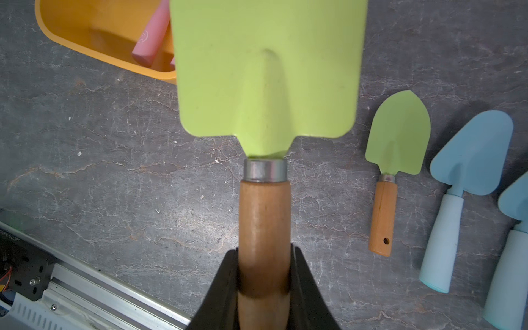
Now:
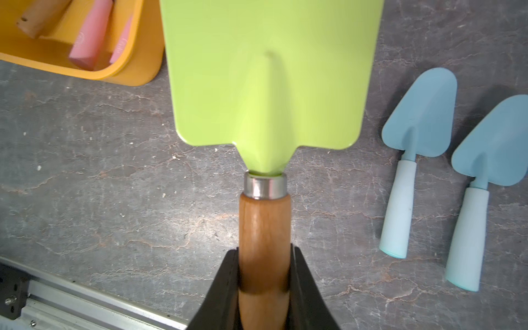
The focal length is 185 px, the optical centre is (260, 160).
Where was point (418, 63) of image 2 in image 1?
[471, 102]
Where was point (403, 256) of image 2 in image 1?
[445, 289]
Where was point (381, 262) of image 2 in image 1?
[416, 292]
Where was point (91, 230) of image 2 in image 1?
[124, 222]
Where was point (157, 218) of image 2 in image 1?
[192, 219]
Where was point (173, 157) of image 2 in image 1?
[216, 160]
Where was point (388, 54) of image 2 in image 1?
[442, 89]
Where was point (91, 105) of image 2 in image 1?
[140, 99]
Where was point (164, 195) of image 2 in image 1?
[202, 196]
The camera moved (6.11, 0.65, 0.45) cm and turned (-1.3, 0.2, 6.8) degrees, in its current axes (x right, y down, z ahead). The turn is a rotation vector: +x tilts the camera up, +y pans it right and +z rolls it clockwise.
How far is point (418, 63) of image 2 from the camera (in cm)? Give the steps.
Same point in image 1: (471, 102)
Lens distortion: small, but non-square pixels can throw off triangulation
Estimated depth ≈ 22.8 cm
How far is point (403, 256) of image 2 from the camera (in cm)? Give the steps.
Same point in image 1: (445, 289)
Lens distortion: small, but non-square pixels can throw off triangulation
Estimated depth ≈ 20.0 cm
